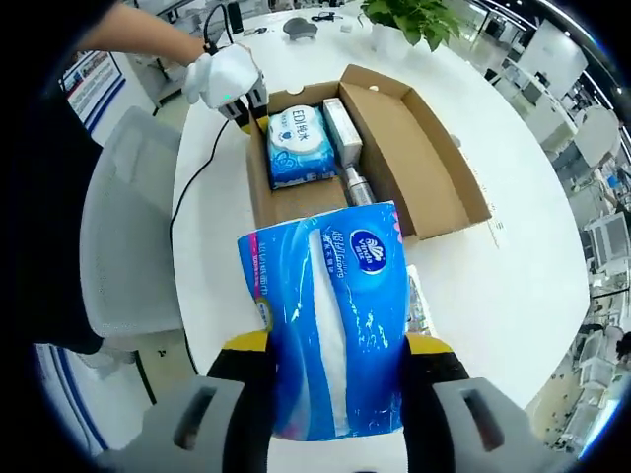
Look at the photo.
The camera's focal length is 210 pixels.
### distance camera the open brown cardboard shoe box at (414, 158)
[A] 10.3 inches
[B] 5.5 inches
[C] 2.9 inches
[A]

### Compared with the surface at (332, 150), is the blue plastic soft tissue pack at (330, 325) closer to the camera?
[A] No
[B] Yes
[B]

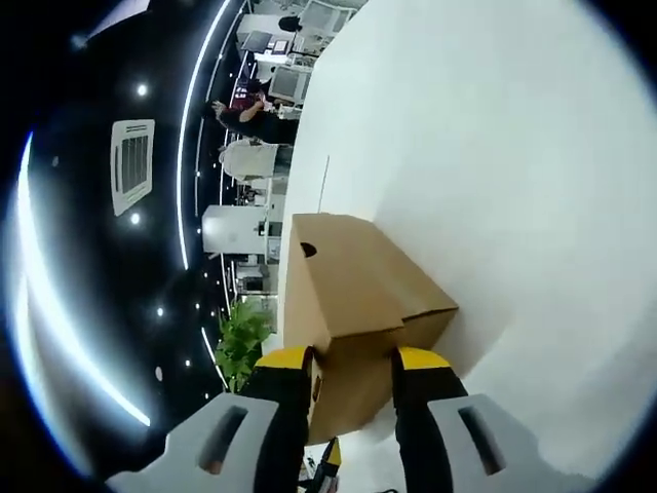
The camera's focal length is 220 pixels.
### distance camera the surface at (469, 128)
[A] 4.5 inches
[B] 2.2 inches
[A]

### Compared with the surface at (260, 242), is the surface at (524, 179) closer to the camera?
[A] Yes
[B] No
[A]

